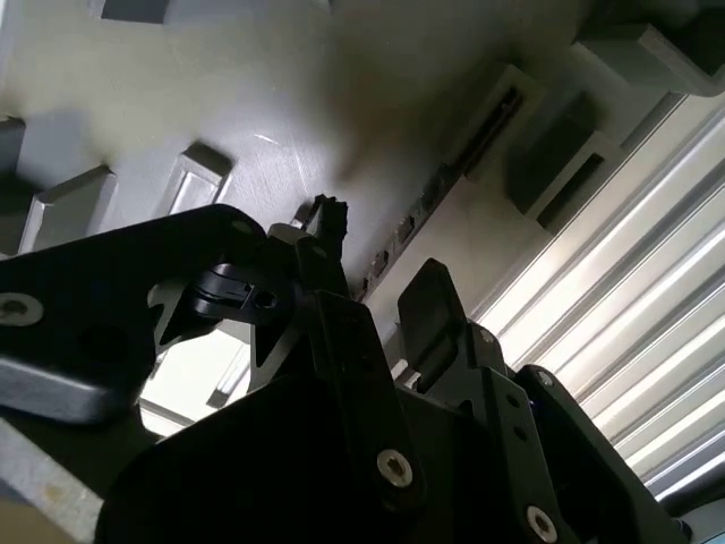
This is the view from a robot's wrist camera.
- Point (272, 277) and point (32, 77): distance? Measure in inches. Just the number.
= 5.1
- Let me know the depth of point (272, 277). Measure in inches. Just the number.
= 4.2
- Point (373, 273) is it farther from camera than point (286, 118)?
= Yes
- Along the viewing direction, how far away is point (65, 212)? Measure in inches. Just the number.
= 6.2
